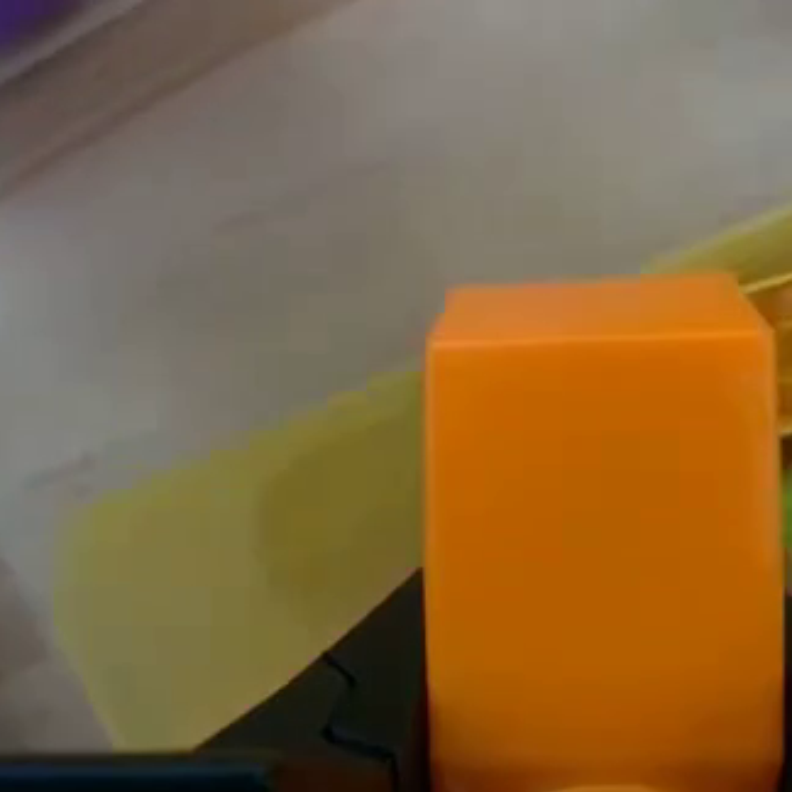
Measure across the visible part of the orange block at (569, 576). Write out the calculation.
Real size ≈ 3.2 cm
Edges: (424, 576), (783, 576)
Size in pixels = 783 - 424 = 359 px
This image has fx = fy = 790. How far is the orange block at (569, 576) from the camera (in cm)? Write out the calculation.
Depth = focal length · real size / size in pixels = 790 · 3.2 / 359 = 7.0 cm
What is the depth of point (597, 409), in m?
0.07
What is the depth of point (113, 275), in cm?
19.6
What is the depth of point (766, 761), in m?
0.07
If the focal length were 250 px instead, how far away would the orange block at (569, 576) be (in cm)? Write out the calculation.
Depth = focal length · real size / size in pixels = 250 · 3.2 / 359 = 2.2 cm
